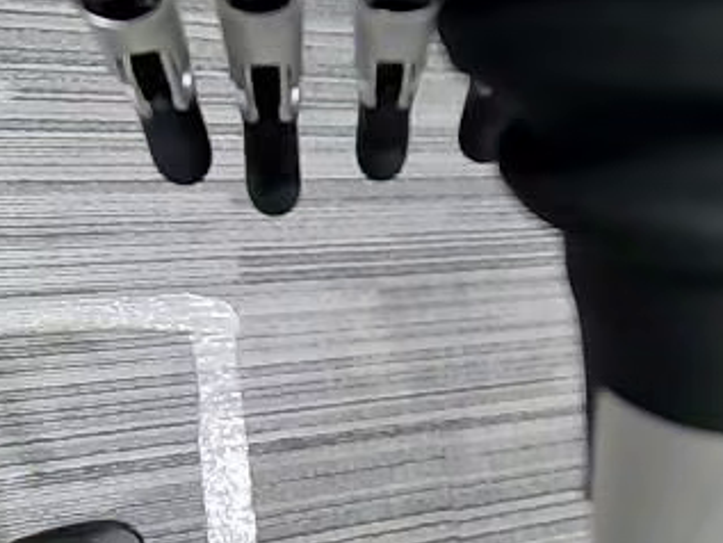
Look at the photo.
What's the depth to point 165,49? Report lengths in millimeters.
137 mm

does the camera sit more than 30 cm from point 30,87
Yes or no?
Yes

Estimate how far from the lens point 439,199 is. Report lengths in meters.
0.67 m

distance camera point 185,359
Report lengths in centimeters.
56 cm

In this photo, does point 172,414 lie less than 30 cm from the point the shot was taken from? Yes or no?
No

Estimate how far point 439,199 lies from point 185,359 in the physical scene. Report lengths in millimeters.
286 mm

